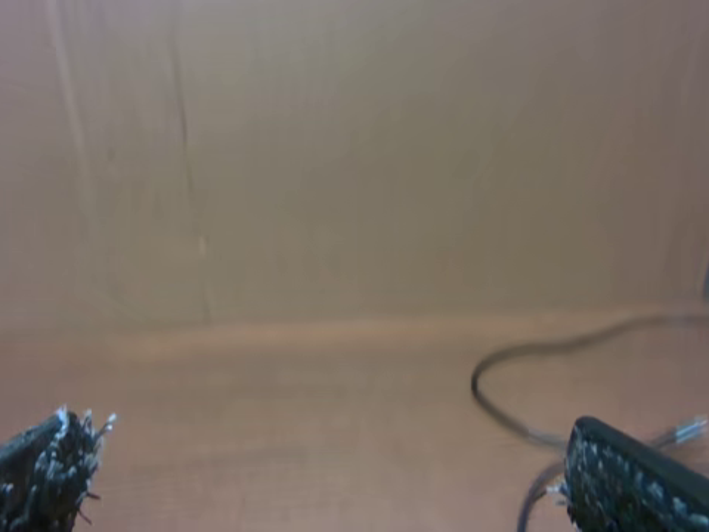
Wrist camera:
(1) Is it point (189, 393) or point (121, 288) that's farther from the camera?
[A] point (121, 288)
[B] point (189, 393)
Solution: [A] point (121, 288)
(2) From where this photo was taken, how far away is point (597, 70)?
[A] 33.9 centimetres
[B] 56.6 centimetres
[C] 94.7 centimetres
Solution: [B] 56.6 centimetres
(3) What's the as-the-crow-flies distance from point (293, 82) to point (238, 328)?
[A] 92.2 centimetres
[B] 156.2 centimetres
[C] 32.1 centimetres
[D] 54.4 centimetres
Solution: [C] 32.1 centimetres
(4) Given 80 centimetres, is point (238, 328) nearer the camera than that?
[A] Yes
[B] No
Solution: [A] Yes
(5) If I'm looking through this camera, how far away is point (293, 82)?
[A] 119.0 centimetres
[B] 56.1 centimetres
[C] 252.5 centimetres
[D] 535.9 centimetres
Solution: [B] 56.1 centimetres
